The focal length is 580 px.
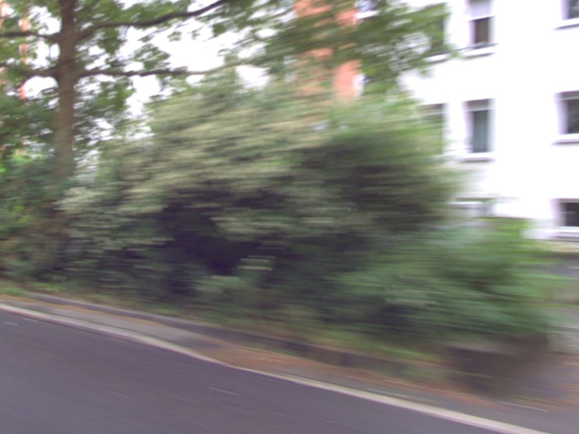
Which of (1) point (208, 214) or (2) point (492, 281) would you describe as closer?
(2) point (492, 281)

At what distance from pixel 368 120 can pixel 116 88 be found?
9.14 meters

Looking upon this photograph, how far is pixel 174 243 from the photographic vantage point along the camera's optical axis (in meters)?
6.59

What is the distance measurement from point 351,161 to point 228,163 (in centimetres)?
128

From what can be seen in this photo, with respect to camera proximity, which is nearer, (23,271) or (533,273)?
(533,273)

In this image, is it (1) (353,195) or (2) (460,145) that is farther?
(1) (353,195)

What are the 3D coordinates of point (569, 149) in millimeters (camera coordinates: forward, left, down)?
(14547, -6361, -1526)

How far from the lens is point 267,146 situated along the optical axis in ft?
18.3

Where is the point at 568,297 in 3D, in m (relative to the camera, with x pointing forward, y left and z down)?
(5.02, -2.16, 0.60)

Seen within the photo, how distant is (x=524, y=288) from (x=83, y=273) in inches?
202

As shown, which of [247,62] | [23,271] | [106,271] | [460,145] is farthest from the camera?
[23,271]

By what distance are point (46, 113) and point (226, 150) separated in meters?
5.65

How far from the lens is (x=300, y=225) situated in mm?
5489

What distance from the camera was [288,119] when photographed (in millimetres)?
5527

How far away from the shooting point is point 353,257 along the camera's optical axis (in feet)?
20.1

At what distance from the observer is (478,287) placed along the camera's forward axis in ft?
17.8

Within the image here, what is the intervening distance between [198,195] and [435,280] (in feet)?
7.84

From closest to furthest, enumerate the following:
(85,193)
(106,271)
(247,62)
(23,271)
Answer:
(247,62), (85,193), (106,271), (23,271)

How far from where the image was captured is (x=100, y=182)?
7133 millimetres

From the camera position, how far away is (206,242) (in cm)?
660

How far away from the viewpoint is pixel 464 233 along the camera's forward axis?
572cm

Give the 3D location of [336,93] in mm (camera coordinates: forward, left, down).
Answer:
(5881, -461, -1200)

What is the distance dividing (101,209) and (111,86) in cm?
728
